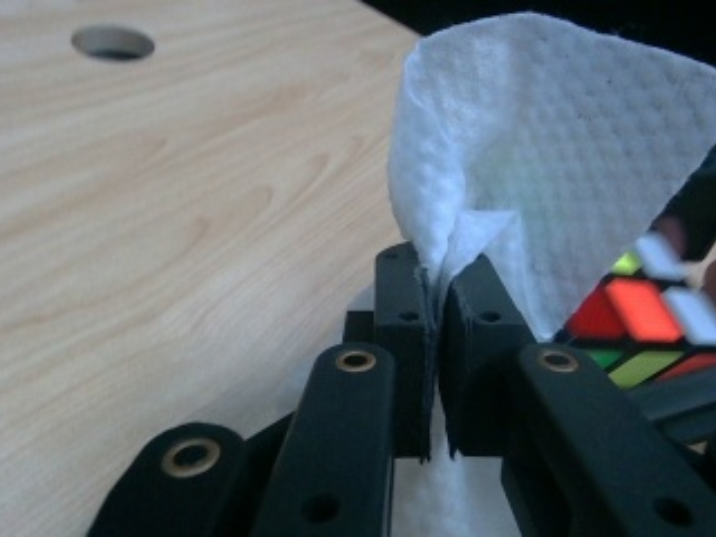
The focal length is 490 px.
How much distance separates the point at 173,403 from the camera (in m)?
0.181

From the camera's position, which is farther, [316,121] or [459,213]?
[316,121]

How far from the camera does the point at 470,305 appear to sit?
0.269ft

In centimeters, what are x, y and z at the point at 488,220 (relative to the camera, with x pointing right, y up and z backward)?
(2.8, 1.0, -10.2)

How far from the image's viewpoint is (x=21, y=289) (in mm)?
198

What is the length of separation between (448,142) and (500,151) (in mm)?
13

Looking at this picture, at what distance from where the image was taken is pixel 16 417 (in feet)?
0.549

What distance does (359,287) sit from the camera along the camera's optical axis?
0.778 feet

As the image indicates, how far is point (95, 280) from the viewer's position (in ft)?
0.684

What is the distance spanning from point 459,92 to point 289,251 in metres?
0.154

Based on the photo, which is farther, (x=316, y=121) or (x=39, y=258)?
(x=316, y=121)

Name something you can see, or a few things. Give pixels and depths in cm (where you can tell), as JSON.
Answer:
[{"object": "white paper tissue", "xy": [547, 157], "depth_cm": 9.9}, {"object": "cube", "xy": [647, 318]}]

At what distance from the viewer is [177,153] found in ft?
0.895

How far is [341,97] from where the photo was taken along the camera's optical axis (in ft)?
1.154

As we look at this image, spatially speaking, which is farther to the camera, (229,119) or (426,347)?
(229,119)

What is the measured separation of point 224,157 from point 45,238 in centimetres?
10.0

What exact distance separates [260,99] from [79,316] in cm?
19.0

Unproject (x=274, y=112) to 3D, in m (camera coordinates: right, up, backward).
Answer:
(-0.054, 0.101, -0.319)
